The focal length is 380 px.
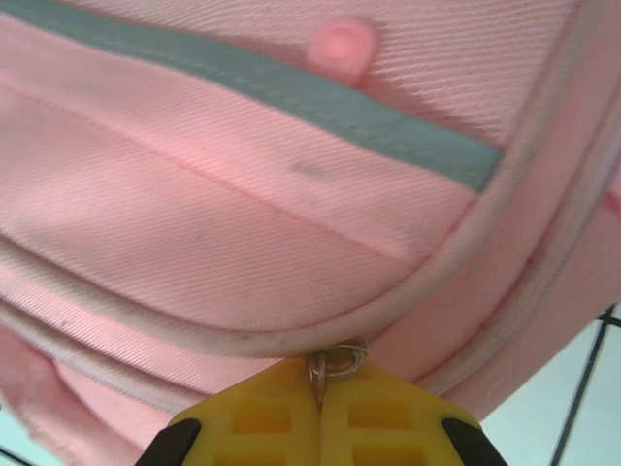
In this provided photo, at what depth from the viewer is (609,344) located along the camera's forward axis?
186 millimetres

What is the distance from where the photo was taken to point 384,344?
94mm

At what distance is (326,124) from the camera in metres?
0.084

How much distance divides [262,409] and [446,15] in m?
0.091

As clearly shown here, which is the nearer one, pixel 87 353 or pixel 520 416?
pixel 87 353

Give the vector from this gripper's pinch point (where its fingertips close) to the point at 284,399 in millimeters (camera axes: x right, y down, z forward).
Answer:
(-7, -4, -22)

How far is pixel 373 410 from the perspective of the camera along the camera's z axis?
0.232ft

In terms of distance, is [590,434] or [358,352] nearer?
[358,352]

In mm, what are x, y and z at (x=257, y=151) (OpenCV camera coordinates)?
(-12, -19, 87)

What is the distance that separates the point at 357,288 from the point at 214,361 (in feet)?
0.136

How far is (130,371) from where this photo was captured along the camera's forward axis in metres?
0.100

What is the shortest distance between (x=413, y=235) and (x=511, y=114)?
3.4 centimetres

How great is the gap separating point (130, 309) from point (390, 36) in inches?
3.41

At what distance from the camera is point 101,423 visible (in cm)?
13.3

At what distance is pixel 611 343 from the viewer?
186 millimetres

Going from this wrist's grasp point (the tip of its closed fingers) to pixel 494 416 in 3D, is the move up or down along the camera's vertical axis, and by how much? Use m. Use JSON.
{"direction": "down", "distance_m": 0.056}

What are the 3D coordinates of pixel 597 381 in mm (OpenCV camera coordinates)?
(141, 71, 186)

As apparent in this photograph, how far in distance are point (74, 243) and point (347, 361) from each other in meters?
0.072

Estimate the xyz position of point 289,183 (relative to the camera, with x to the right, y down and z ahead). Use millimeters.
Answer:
(-5, -12, 86)

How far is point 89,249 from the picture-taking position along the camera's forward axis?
94 mm

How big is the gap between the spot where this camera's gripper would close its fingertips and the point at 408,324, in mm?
25

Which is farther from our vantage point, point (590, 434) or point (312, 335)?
point (590, 434)

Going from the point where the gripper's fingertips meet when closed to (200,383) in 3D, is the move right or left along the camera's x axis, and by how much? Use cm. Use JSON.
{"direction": "left", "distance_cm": 3.0}

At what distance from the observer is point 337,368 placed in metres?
0.081
